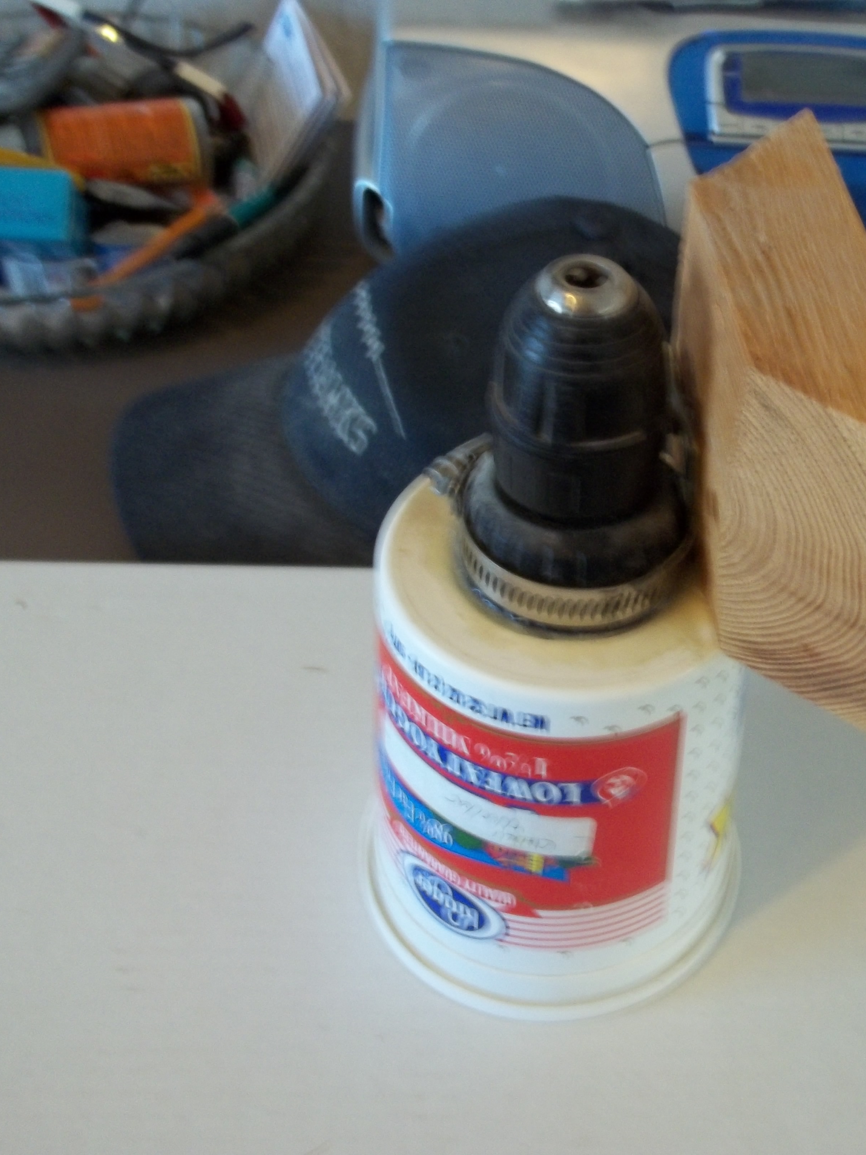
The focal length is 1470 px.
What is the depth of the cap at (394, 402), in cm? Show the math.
Endpoints: (135, 546), (679, 247)
True size ~ 23.1 cm
Size in pixels = sqrt((679 - 135)**2 + (546 - 247)**2) = 621 px
Depth = focal length * true size / size in pixels = 1470 * 23.1 / 621 = 54.7 cm
